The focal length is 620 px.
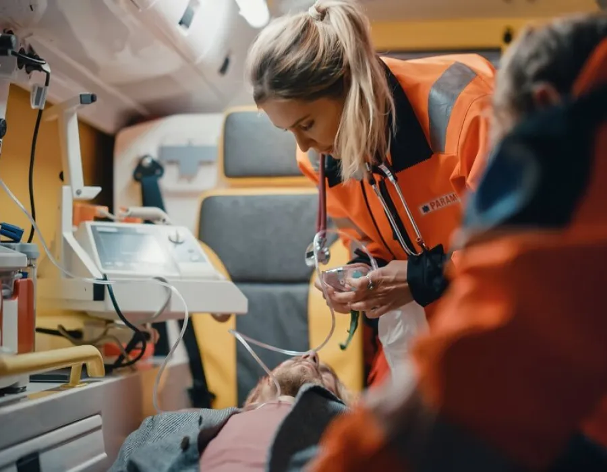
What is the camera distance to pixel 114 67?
6.72 ft

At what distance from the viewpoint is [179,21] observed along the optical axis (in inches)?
77.5

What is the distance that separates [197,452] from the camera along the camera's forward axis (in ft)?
3.58

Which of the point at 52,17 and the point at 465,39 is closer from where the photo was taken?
the point at 52,17

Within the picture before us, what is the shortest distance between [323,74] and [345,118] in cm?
11

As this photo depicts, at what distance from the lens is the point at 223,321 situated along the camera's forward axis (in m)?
2.02

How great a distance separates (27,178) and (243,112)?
0.84 meters

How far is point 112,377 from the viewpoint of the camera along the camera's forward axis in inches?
58.7

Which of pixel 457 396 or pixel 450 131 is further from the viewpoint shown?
pixel 450 131

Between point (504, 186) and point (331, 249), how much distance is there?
162cm

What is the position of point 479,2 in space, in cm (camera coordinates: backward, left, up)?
(-244, -70, 92)

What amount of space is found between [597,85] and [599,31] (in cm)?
11

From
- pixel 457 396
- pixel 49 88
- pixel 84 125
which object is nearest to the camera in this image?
pixel 457 396

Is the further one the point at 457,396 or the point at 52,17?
the point at 52,17

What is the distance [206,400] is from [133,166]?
0.93 meters

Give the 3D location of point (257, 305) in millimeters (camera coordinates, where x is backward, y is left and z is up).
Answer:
(-2232, 164, -250)

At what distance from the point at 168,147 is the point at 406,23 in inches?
42.0

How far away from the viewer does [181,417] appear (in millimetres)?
1330

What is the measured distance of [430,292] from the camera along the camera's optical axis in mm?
1364

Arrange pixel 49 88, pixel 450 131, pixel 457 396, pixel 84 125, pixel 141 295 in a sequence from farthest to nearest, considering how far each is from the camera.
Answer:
pixel 84 125 > pixel 49 88 > pixel 141 295 > pixel 450 131 > pixel 457 396

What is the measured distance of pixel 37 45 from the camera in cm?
172

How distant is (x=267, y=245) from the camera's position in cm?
226

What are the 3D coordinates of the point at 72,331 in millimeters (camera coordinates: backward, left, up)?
(-1675, 626, -259)
